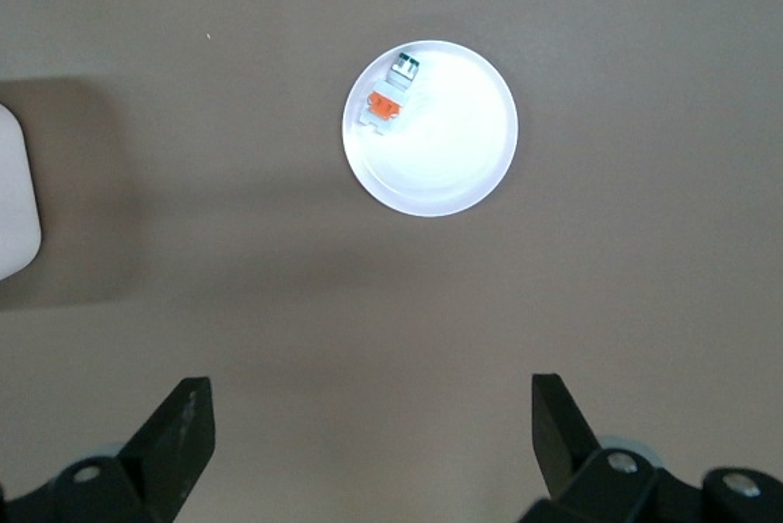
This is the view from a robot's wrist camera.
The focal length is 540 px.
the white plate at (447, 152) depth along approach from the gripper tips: 0.432 m
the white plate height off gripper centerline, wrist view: up: 0.050 m
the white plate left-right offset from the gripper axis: right: 0.057 m
